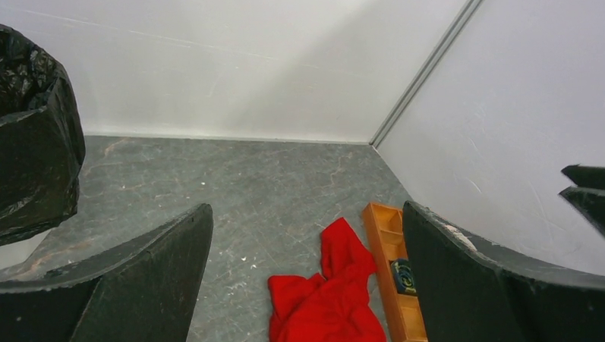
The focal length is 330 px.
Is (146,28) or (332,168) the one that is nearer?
(146,28)

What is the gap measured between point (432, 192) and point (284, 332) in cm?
67.3

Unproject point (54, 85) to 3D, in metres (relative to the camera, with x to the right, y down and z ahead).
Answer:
(-0.288, -0.100, 0.384)

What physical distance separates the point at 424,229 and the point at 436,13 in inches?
37.50

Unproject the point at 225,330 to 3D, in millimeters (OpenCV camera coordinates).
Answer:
(-126, 261, 539)

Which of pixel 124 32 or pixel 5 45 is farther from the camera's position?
pixel 124 32

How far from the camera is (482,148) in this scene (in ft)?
2.88

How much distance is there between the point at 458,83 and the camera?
931mm

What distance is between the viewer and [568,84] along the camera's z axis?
70.9 cm

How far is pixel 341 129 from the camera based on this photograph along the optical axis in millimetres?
1072

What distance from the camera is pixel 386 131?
1.15 meters

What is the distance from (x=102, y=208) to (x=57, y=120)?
11.04 inches

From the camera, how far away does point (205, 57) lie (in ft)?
2.35

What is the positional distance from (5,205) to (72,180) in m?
0.07

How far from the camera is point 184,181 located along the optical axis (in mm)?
720

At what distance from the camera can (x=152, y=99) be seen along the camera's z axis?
735 millimetres

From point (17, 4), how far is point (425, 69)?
3.160ft

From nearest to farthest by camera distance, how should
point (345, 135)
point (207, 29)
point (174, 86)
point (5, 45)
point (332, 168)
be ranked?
point (5, 45)
point (207, 29)
point (174, 86)
point (332, 168)
point (345, 135)

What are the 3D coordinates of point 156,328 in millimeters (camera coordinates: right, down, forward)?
(-42, 46, 96)

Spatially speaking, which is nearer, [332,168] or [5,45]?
[5,45]

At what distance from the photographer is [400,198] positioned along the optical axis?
1.01m

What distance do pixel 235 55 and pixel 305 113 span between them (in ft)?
0.93

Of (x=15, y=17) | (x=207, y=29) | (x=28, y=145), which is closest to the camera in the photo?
(x=28, y=145)
